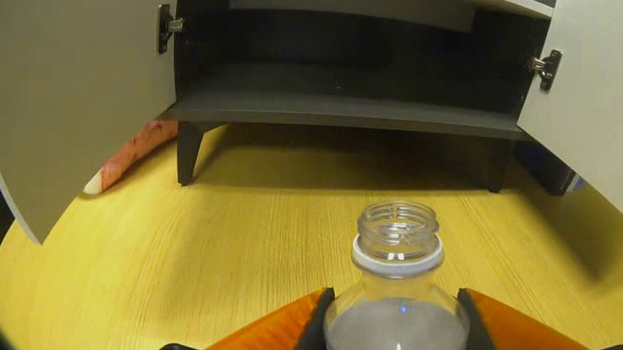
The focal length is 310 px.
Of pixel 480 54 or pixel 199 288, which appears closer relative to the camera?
pixel 199 288

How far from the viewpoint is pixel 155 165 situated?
448mm

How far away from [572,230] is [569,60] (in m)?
0.28

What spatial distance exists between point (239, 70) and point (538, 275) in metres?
0.53

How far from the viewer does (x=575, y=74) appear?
0.22m

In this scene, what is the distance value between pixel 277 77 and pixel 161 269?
1.077 ft

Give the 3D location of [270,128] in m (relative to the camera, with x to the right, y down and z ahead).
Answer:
(-0.077, -0.093, 0.550)

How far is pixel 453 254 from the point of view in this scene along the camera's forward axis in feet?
0.99

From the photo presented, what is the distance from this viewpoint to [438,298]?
0.10 meters

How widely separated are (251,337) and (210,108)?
11.20 inches

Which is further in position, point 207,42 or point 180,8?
point 207,42

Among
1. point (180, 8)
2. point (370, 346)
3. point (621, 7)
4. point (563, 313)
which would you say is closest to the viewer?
point (370, 346)

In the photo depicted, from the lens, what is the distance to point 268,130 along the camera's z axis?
0.55m

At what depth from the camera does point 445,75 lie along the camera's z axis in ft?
1.68

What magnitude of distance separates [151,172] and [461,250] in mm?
447

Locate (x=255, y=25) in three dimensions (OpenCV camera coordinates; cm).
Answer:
(-12.1, -30.5, 50.3)

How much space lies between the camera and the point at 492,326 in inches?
3.70

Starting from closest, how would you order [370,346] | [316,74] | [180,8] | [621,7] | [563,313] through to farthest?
[370,346]
[621,7]
[563,313]
[180,8]
[316,74]

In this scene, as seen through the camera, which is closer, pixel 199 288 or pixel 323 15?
pixel 199 288

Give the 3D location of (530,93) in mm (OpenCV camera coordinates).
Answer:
(263, -117, 294)

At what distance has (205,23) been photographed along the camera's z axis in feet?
1.24

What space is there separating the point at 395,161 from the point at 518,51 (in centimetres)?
27.0

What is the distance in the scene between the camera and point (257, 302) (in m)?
0.26
